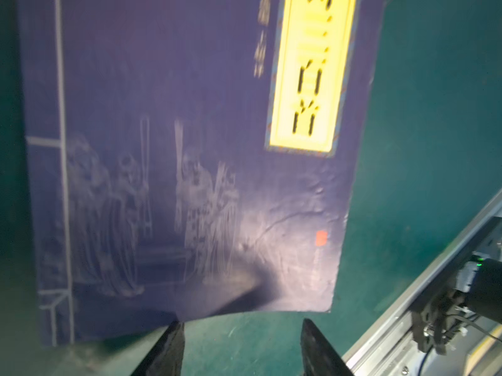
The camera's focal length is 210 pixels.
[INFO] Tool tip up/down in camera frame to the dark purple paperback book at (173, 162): Up.
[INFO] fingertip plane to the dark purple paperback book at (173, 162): 0.014 m.
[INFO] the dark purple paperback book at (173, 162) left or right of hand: Left.
